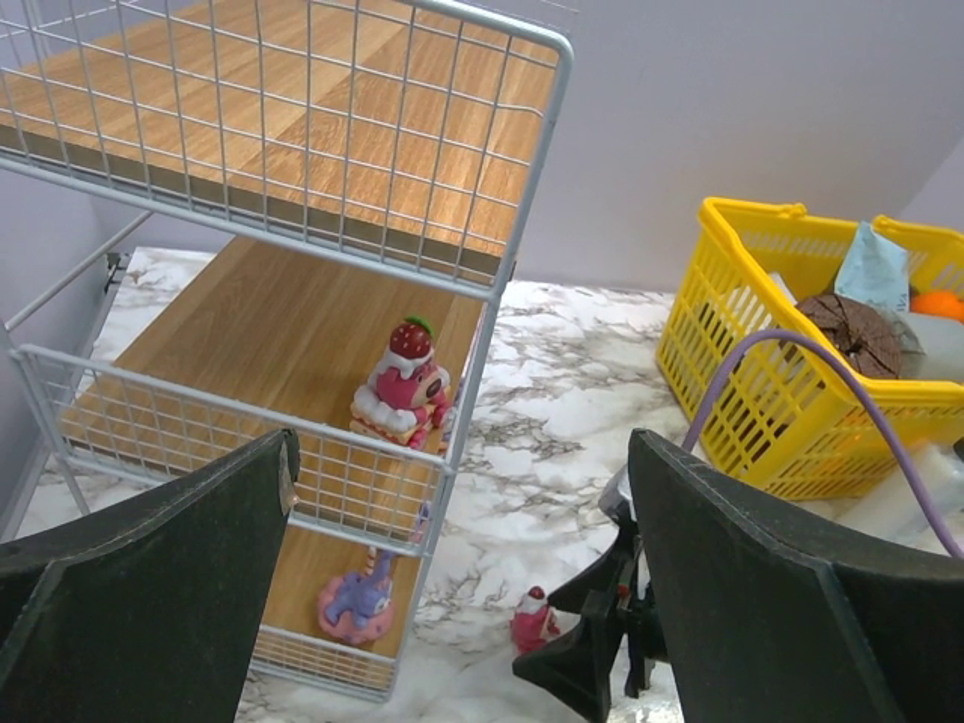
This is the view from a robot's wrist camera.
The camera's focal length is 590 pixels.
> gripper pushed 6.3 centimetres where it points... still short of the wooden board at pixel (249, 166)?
yes
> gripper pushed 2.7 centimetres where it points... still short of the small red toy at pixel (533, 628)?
yes
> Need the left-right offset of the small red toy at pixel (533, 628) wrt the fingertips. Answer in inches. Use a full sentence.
The lateral move that lines the hand up with the small red toy at pixel (533, 628) is 1.8 inches to the right.
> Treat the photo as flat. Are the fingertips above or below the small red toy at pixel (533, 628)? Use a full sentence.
In the photo, the fingertips are above the small red toy at pixel (533, 628).
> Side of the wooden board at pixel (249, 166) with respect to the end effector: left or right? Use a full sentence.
To center on the wooden board at pixel (249, 166), the arm must translate left.
